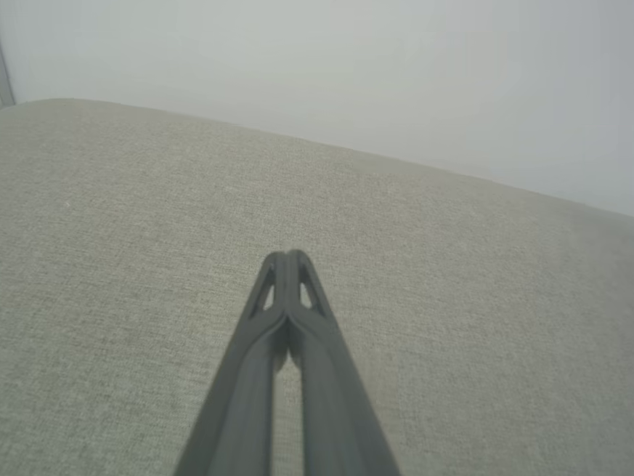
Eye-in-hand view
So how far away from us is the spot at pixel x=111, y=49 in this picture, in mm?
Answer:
Roughly 584 millimeters from the viewpoint.
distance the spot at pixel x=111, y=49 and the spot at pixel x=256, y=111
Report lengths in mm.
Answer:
~265 millimeters
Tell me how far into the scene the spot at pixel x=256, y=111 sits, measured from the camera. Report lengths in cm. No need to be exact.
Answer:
63 centimeters.
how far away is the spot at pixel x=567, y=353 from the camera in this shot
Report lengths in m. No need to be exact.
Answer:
Roughly 0.25 meters.
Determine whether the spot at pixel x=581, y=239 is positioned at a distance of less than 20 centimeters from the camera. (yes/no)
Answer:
no
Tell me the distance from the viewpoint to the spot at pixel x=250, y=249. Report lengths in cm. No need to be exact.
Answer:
Roughly 26 centimeters.
